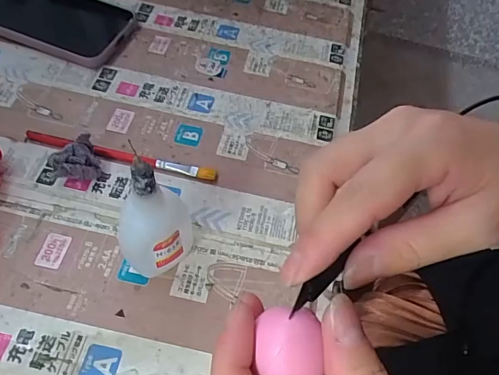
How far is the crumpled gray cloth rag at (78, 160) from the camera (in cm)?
30.2
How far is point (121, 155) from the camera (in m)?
0.32
